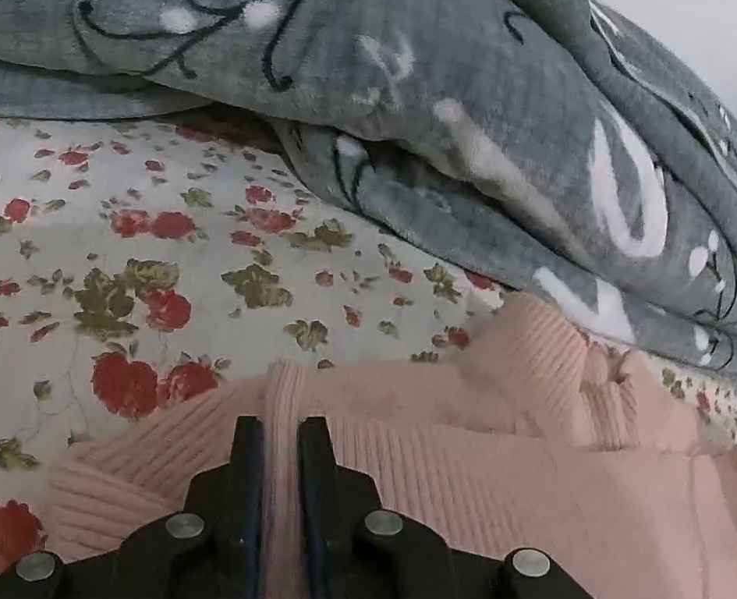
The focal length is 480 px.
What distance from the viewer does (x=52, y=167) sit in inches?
6.97

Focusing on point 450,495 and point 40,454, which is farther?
point 450,495

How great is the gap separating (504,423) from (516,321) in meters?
0.047

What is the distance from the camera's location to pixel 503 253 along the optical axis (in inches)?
9.94

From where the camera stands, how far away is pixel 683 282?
278 millimetres

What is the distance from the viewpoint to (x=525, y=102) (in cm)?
19.9

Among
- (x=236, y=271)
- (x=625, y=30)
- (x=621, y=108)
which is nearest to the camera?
(x=236, y=271)

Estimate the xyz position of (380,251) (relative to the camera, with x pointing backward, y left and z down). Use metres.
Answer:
(-0.234, -0.006, -0.023)

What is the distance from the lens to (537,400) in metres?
0.182

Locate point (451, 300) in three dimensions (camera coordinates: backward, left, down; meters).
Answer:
(-0.233, -0.041, 0.001)

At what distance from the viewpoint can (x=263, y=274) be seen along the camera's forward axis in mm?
190

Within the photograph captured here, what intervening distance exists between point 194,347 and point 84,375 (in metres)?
0.039

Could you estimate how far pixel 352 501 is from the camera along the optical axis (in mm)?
87

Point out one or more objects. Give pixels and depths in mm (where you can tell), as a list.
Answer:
- bunched grey blanket (203, 1): 163 mm
- pink ribbed sweater (580, 509)

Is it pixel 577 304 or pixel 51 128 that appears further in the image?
pixel 577 304

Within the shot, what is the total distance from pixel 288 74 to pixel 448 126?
0.074 metres

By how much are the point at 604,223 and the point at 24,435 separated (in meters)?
0.275

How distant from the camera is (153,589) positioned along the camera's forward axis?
55 millimetres
